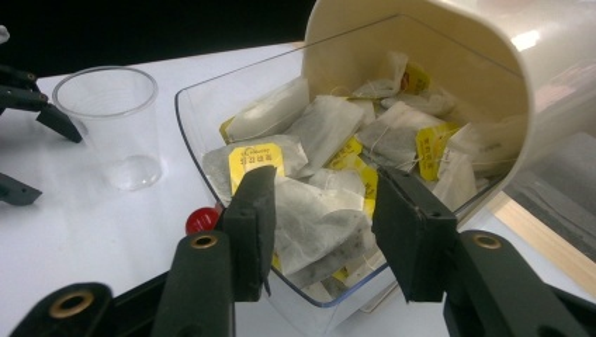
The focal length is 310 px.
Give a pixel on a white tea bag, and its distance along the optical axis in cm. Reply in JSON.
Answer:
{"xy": [309, 218], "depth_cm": 12.1}

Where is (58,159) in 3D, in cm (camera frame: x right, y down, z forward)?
(-23.3, -1.0, 29.5)

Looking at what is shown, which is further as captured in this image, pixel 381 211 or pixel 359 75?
pixel 359 75

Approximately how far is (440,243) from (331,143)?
108 mm

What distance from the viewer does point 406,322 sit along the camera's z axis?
9.39 inches

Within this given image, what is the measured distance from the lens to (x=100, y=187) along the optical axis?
0.918ft

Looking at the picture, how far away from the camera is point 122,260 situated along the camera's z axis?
238mm

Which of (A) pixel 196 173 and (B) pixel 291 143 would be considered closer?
(B) pixel 291 143

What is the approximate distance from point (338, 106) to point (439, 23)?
8.1cm

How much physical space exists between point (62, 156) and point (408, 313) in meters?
0.350

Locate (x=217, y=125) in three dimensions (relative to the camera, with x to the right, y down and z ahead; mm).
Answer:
(-46, -25, 175)

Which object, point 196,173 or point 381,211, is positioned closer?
point 381,211

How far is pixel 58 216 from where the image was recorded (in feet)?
0.836

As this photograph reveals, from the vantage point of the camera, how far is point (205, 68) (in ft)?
1.463

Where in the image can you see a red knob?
[201, 219]

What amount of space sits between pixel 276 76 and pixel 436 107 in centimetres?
9.7

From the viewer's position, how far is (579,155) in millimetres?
1351

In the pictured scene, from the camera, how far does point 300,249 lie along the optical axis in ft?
0.378

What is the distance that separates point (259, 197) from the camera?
8.0cm
